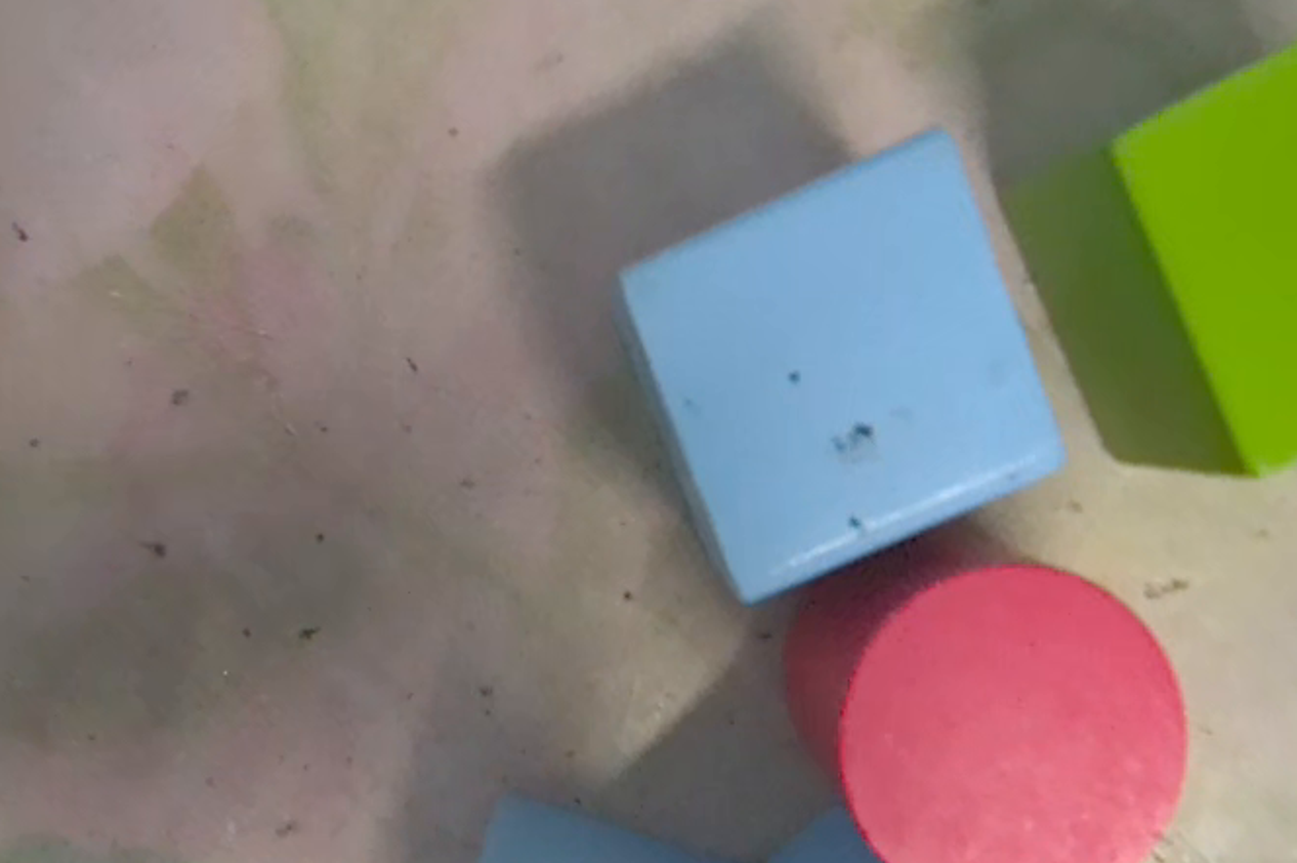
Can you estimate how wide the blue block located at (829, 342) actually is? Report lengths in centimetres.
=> approximately 3.1 centimetres
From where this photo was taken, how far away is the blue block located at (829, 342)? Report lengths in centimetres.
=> approximately 11.1 centimetres
